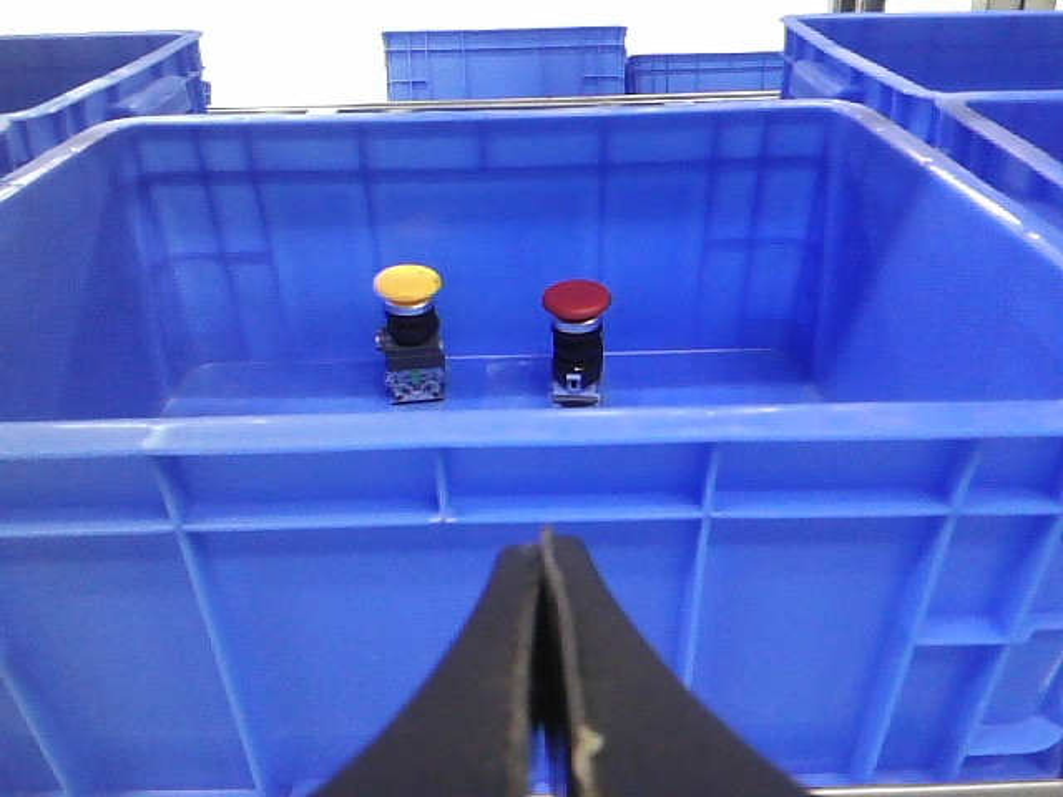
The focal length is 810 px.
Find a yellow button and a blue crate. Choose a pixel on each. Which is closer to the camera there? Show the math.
Yellow button: at (407, 283), depth ≈ 44.8 cm
Blue crate: at (537, 62), depth ≈ 116.4 cm
Depths: 44.8 < 116.4
Answer: yellow button
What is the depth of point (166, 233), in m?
0.472
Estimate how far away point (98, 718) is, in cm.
25.6
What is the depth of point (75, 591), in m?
0.225
